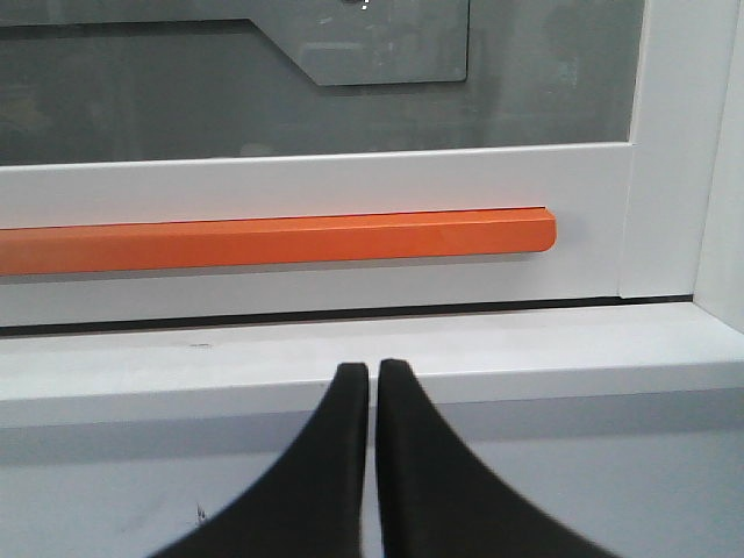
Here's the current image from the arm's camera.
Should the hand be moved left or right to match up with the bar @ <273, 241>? Left
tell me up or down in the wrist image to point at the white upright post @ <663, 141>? Up
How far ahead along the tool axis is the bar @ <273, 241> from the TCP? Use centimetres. 22.2 centimetres
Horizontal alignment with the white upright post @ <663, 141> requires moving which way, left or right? Right
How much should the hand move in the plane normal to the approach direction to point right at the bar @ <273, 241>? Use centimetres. 5.9 centimetres to the left, 4.1 centimetres down
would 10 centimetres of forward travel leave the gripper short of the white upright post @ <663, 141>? Yes
